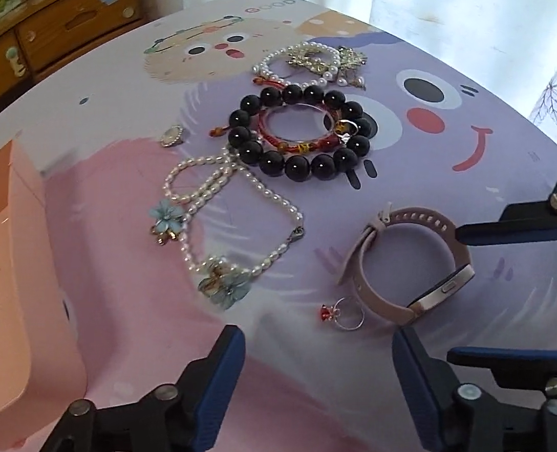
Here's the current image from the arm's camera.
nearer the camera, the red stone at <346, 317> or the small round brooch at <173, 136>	the red stone
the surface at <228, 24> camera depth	33 cm
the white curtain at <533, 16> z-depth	17 cm
